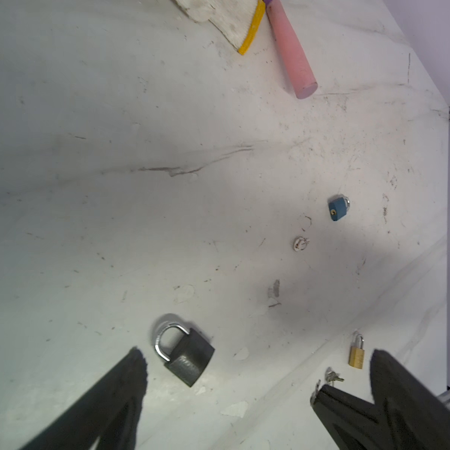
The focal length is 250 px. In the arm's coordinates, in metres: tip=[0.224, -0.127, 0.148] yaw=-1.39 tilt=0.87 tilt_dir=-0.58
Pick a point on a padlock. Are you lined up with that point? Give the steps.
Padlock: pixel (191, 353)
Going straight down, the gripper lands at: (150, 309)
Error right in the picture ≈ 0.029 m
Error up in the picture ≈ -0.034 m
Picture right, in the arm's axes = (cos(yaw), sin(yaw)) = (cos(-1.39), sin(-1.39)) = (0.180, -0.984)
Picture up, in the arm's axes = (-sin(yaw), cos(yaw)) = (0.984, 0.180)
Move = error right * picture right + error up * picture up = 0.029 * (0.180, -0.984) + (-0.034) * (0.984, 0.180) = (-0.028, -0.035) m
Target = tip + move = (0.224, -0.127) + (-0.028, -0.035) = (0.196, -0.162) m
Distance to move = sqrt((-0.028)^2 + (-0.035)^2) = 0.045 m
Lined up (within 0.02 m)? 0.045 >= 0.02, so no
